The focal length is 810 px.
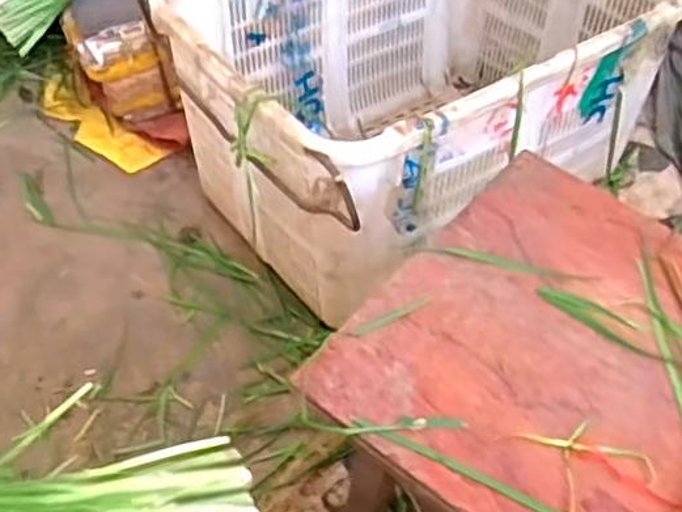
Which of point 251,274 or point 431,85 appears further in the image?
point 431,85

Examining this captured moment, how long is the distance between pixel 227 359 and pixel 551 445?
0.60m

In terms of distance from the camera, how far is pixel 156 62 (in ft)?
4.50

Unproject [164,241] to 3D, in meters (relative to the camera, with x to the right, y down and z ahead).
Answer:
(-0.280, -0.023, 1.281)

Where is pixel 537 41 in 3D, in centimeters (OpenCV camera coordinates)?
(36.4, -39.8, 151.9)

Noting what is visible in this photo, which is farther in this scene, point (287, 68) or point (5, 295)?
point (287, 68)

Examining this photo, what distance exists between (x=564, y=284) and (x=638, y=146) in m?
0.81

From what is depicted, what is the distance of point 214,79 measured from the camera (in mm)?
1026

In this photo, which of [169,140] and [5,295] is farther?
[169,140]

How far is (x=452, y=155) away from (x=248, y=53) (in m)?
0.46

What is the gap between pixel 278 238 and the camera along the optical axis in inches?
44.63

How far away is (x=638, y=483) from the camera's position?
2.027 feet

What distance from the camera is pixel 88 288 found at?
47.04 inches

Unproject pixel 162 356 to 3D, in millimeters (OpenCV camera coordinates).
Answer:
(-248, 141, 1126)

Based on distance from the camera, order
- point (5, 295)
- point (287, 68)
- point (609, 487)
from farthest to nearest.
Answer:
point (287, 68) > point (5, 295) > point (609, 487)

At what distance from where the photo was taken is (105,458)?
103.5 cm

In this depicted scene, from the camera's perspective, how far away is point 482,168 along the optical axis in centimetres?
106.5

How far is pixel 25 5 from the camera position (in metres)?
1.37

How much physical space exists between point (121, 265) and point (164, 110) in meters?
0.34

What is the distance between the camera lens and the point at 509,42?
157.1 cm

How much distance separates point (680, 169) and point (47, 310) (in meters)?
1.05

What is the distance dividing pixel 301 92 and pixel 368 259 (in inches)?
18.63

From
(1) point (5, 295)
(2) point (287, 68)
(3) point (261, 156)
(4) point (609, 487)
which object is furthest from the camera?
(2) point (287, 68)
